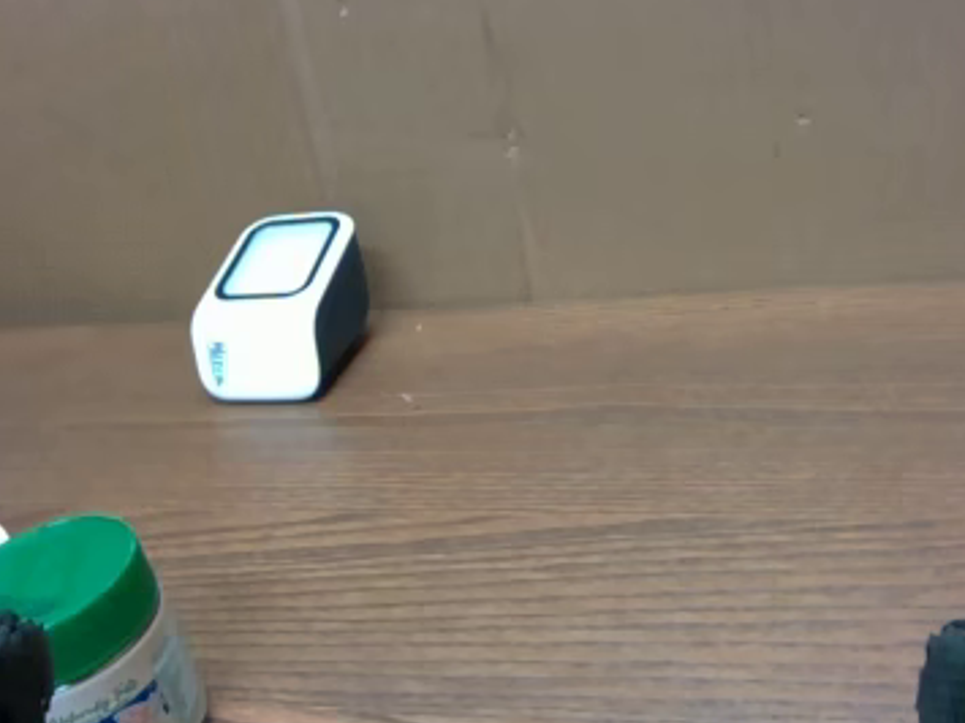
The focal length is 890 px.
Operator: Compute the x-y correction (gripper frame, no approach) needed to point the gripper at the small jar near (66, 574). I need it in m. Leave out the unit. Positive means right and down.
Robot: [-0.148, 0.123]
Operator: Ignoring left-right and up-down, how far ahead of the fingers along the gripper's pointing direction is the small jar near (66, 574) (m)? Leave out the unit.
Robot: 0.163
